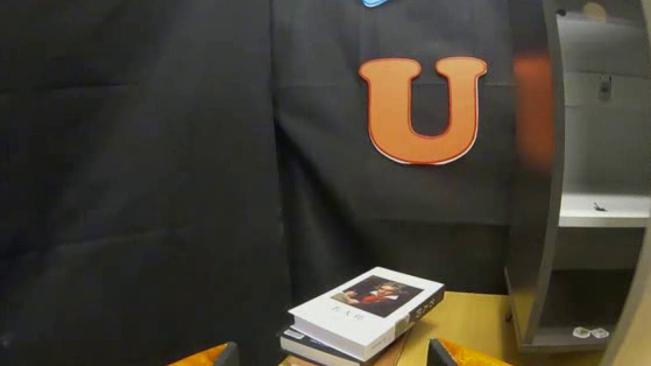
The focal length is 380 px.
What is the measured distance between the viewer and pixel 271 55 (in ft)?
3.037

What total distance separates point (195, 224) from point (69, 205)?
11.59 inches

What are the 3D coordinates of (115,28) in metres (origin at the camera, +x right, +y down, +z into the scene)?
(-0.429, -0.356, 0.612)

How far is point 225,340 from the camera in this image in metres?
0.881

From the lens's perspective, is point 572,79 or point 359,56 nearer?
point 572,79

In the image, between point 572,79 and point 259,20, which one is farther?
point 259,20

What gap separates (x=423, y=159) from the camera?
840 mm

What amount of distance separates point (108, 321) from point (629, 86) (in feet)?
3.904

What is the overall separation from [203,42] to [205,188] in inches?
14.99

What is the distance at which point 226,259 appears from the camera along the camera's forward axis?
870 millimetres

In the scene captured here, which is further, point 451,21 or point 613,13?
point 451,21

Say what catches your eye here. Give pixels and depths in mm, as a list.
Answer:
- shelf (608,204): 402 mm

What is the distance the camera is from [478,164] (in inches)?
31.25

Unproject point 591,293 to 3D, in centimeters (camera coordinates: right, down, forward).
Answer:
(45.4, 21.4, 49.6)

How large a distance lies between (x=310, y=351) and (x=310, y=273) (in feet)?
1.566

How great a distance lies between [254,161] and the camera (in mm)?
893

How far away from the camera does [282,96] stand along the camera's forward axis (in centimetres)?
93.0

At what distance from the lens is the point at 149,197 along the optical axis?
0.733 meters
